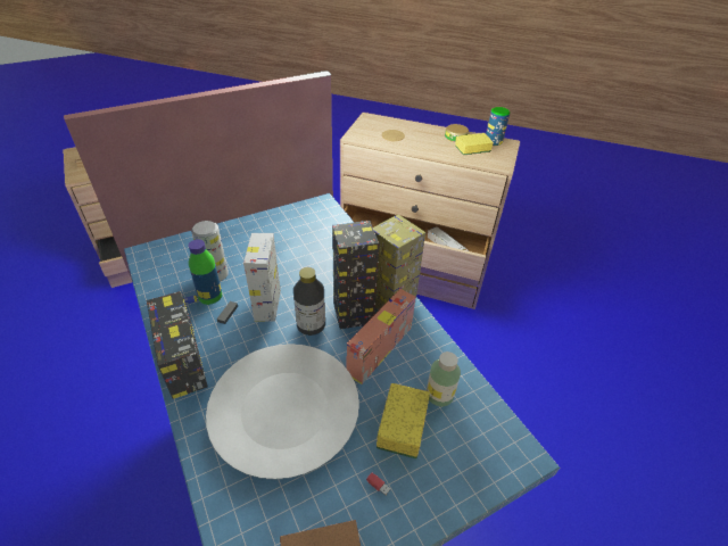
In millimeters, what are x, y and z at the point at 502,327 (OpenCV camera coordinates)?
(580, 227, 2006)

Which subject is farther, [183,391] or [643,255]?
[643,255]

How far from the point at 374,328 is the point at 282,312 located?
23.7 centimetres

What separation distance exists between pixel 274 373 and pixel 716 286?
89.03 inches

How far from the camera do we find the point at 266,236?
36.07 inches

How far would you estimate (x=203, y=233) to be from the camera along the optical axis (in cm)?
95.4

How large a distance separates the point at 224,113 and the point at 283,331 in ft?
1.606

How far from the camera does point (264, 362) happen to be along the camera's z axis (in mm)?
878

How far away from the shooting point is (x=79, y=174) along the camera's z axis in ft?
6.303

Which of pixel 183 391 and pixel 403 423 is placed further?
pixel 183 391

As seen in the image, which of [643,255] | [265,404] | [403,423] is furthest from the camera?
[643,255]

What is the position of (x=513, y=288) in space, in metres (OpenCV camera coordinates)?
(0.681, 0.070, 2.178)

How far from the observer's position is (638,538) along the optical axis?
1.417 meters

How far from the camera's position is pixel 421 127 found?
1840mm

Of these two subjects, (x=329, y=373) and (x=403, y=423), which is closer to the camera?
(x=403, y=423)

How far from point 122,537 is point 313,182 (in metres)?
1.155

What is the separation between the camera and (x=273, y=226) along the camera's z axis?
119.3 cm

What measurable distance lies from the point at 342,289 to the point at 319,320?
88 mm

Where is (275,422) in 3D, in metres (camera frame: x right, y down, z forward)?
(-0.148, 0.250, 0.800)

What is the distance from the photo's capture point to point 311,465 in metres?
0.734

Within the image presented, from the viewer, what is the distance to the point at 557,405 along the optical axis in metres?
1.739

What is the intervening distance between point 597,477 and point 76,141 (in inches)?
67.66

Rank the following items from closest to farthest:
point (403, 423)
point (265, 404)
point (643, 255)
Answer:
point (403, 423)
point (265, 404)
point (643, 255)
